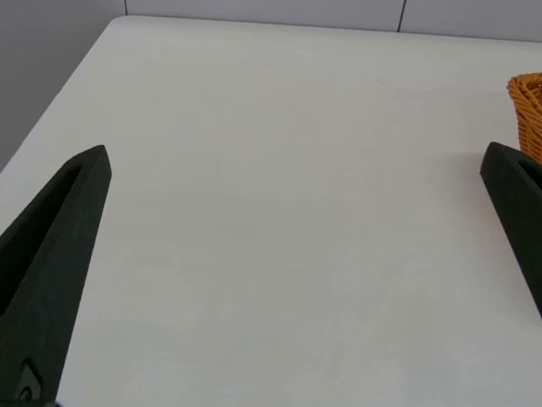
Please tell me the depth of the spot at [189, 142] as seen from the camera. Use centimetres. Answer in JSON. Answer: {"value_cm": 49.4}
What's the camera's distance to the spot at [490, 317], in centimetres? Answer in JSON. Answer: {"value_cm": 36.3}
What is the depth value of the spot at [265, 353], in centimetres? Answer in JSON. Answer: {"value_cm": 33.0}
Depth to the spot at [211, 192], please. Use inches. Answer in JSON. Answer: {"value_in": 17.4}
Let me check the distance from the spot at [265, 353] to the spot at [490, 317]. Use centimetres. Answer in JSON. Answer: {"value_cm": 16.6}
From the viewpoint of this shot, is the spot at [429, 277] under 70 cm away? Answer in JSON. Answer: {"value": true}
